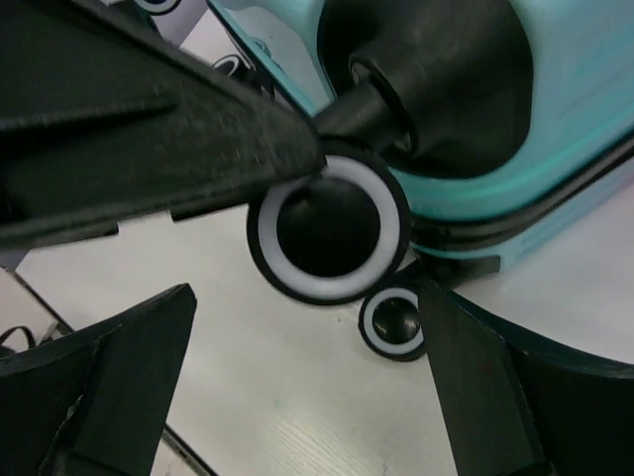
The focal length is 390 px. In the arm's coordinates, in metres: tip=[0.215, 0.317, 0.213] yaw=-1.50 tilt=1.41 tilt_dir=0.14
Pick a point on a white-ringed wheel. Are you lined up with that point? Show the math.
White-ringed wheel: at (329, 228)
Going straight down, the gripper lands at: (301, 295)
Error right in the image ≈ 0.021 m
Error up in the image ≈ 0.011 m
Image right, in the arm's axes = (cos(yaw), sin(yaw)) = (cos(-1.50), sin(-1.50)) = (0.071, -0.997)
Image up, in the arm's axes = (-sin(yaw), cos(yaw)) = (0.997, 0.071)
Move = error right × image right + error up × image up = 0.021 × (0.071, -0.997) + 0.011 × (0.997, 0.071) = (0.012, -0.020) m
Target = tip + move = (0.215, 0.317) + (0.012, -0.020) = (0.227, 0.297) m
Length of the move = √(0.012² + (-0.020)²) = 0.023 m
Lined up (within 0.02 m)? 0.023 ≥ 0.02, so no
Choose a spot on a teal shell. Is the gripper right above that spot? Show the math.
Teal shell: at (575, 89)
Going straight down, the gripper lands at: (301, 295)
Error right in the image ≈ 0.112 m
Error up in the image ≈ 0.062 m
Image right, in the arm's axes = (cos(yaw), sin(yaw)) = (cos(-1.50), sin(-1.50)) = (0.071, -0.997)
Image up, in the arm's axes = (-sin(yaw), cos(yaw)) = (0.997, 0.071)
Move = error right × image right + error up × image up = 0.112 × (0.071, -0.997) + 0.062 × (0.997, 0.071) = (0.070, -0.107) m
Target = tip + move = (0.215, 0.317) + (0.070, -0.107) = (0.285, 0.210) m
Length of the move = √(0.070² + (-0.107)²) = 0.128 m
Lined up (within 0.02 m)? 0.128 ≥ 0.02, so no
